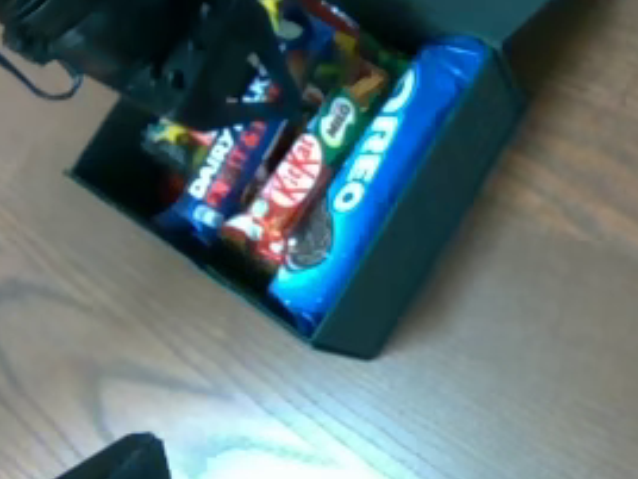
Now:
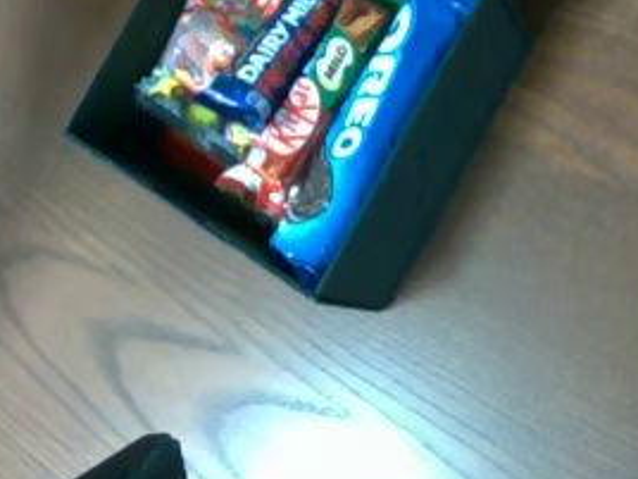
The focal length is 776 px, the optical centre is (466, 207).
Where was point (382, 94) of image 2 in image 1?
[384, 152]
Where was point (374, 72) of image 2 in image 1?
[377, 131]
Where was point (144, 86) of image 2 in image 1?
[150, 133]
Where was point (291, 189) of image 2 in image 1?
[291, 239]
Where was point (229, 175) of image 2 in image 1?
[231, 224]
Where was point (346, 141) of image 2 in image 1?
[347, 196]
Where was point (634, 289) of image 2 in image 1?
[615, 347]
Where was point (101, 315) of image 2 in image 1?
[87, 355]
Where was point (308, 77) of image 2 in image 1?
[311, 133]
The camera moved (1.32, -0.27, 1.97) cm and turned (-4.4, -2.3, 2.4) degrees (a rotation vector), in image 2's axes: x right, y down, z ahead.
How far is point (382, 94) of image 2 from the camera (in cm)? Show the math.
Same point in image 1: (384, 152)
Lens distortion: small
Without the rotation = (384, 152) rotated by (4.4, 2.3, -2.4) degrees = (411, 95)
Parallax in x = 411 - 382 = 29 px
Pixels from centre = 411 - 466 = -55 px
Depth = (focal length * move right - pixels from centre * move ahead) / parallax = (776 * 1.32 - (-55) * 1.97) / 29 = (1024.32 - (-108.35)) / 29 = 1132.67 / 29 = 39.1 cm
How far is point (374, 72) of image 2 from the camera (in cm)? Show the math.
Same point in image 1: (377, 131)
Lens distortion: small
Without the rotation = (377, 131) rotated by (4.4, 2.3, -2.4) degrees = (403, 74)
Parallax in x = 403 - 374 = 29 px
Pixels from centre = 403 - 466 = -63 px
Depth = (focal length * move right - pixels from centre * move ahead) / parallax = (776 * 1.32 - (-63) * 1.97) / 29 = (1024.32 - (-124.11)) / 29 = 1148.43 / 29 = 39.6 cm
